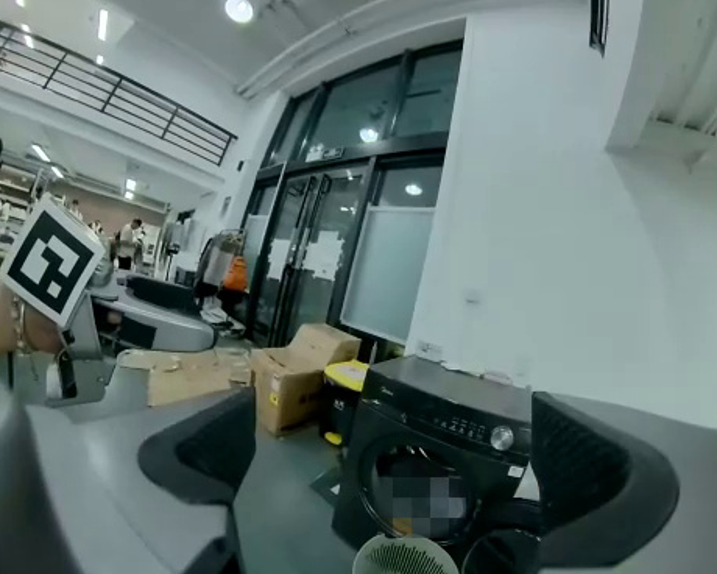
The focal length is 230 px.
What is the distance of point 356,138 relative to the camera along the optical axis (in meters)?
2.692

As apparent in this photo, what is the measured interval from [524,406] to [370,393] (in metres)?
0.528

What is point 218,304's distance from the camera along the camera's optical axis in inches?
140.33

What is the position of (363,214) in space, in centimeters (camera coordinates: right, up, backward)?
(4.8, 74.2, -235.2)

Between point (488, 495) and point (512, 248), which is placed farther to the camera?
point (512, 248)

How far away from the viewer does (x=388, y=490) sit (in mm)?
773

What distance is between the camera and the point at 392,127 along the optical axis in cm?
234.2

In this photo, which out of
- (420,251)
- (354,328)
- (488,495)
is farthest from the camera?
(354,328)

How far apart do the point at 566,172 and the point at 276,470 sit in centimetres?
252.9

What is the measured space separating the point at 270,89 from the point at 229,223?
9.252ft

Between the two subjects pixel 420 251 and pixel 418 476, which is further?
pixel 420 251

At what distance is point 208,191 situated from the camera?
4.181 metres

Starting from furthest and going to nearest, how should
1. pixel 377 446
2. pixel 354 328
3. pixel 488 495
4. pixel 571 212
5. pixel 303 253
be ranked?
pixel 303 253
pixel 354 328
pixel 571 212
pixel 377 446
pixel 488 495

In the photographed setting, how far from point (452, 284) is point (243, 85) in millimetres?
5559

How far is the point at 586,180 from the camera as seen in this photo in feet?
3.263

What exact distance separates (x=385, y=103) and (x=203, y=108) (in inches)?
145.56

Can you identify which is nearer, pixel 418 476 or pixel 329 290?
pixel 418 476

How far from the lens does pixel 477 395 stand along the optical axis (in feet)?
2.243

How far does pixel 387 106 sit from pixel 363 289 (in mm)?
2238

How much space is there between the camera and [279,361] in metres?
1.646

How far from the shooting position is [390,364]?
91.5cm

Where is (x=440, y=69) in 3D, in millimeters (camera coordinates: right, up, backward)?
(918, 2658, -2132)

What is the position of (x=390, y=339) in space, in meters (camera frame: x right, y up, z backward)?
(0.276, -0.460, -2.028)
